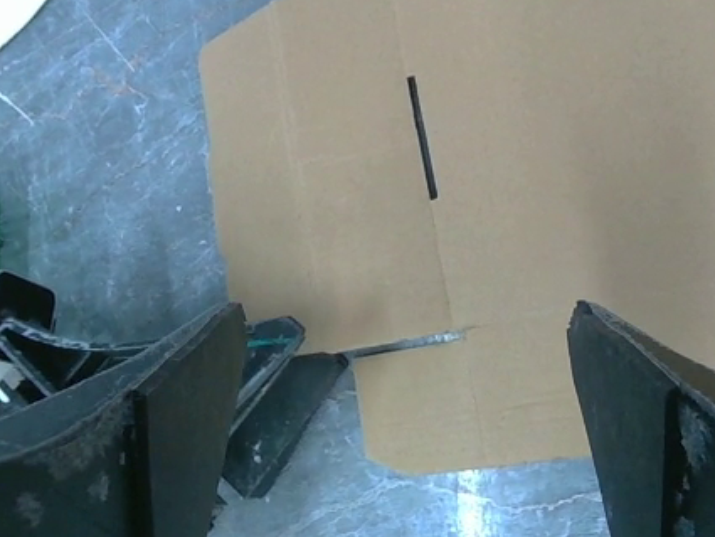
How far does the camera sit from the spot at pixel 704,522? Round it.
8 cm.
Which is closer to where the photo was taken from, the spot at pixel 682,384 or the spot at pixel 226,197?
The spot at pixel 682,384.
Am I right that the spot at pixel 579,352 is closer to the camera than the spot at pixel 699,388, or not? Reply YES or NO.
NO.
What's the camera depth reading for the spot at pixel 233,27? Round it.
36 cm.
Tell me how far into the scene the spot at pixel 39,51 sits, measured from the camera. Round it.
44 cm.
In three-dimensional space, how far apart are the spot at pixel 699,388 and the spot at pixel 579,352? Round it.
5 cm.
